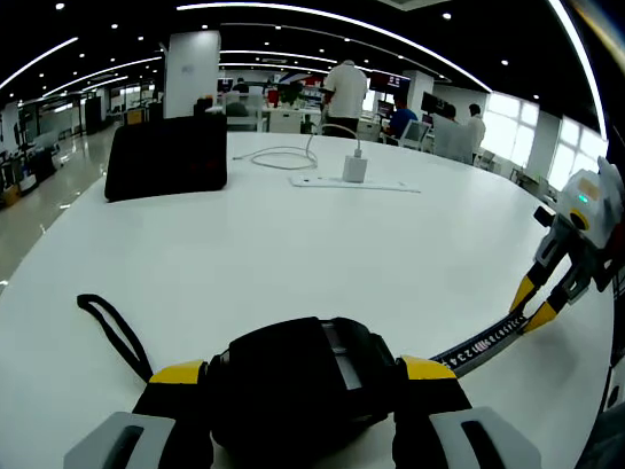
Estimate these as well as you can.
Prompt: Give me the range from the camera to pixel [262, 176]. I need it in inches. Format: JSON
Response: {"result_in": 17.8}

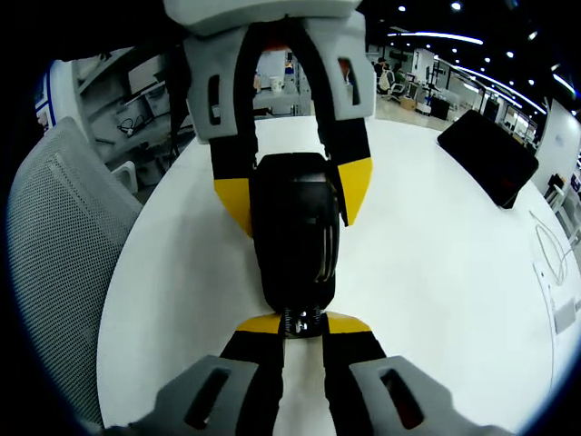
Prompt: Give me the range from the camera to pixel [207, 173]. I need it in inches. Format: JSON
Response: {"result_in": 9.9}

